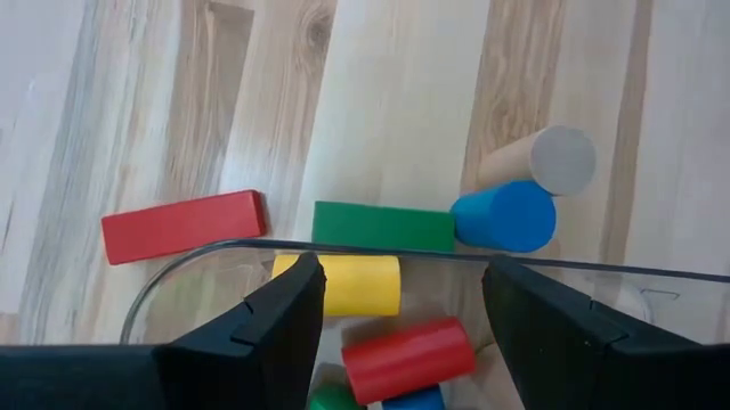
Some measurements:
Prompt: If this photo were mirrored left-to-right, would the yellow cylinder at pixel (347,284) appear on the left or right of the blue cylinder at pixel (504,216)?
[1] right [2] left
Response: [1]

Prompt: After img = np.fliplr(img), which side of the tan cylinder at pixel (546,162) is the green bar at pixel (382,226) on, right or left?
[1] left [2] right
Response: [2]

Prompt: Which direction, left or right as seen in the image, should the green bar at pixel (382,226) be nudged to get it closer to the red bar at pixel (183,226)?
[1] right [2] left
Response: [2]

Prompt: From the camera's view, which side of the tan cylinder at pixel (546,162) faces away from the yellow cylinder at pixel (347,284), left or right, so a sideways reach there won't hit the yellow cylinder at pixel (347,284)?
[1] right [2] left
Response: [1]

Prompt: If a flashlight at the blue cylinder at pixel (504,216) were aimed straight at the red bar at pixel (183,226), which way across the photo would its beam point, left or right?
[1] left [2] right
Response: [1]

